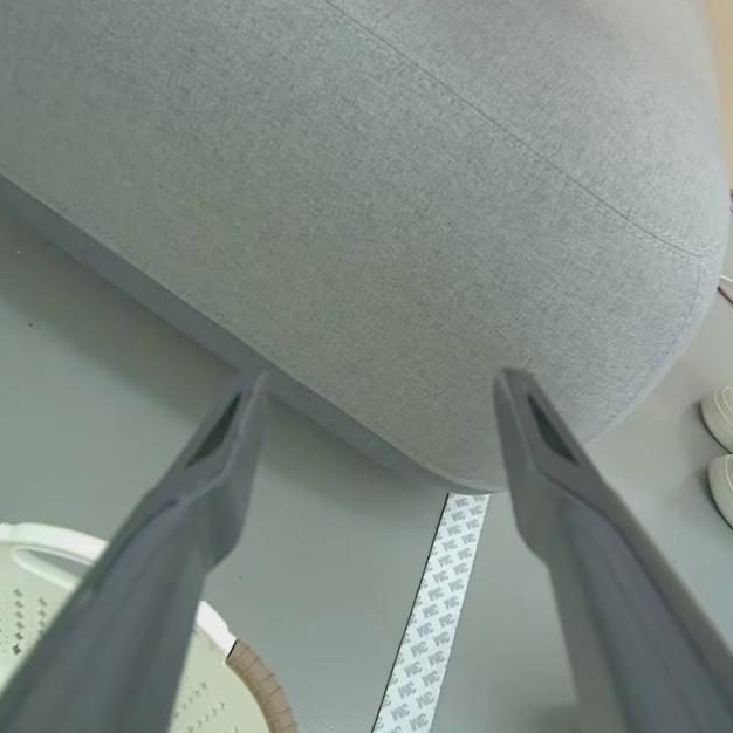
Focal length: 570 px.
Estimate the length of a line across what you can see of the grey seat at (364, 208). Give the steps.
Real size ≈ 50.7 cm
Opposite edges: (19, 208), (727, 208)
Size in pixels = 727 − 19 = 708 px
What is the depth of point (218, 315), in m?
0.41
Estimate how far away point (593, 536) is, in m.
0.08
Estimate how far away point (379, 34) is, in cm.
30.3
